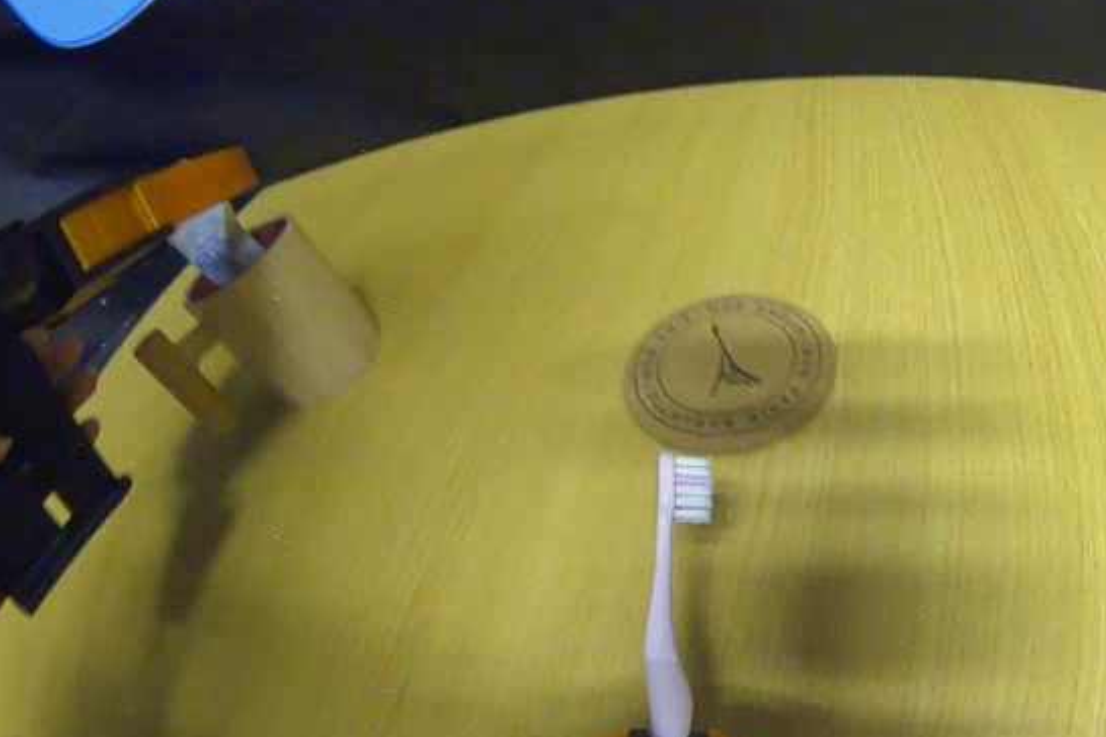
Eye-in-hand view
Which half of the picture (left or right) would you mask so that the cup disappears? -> left
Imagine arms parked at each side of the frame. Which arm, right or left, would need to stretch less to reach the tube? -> left
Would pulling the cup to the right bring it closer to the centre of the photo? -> yes
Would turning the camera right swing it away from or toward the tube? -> away from
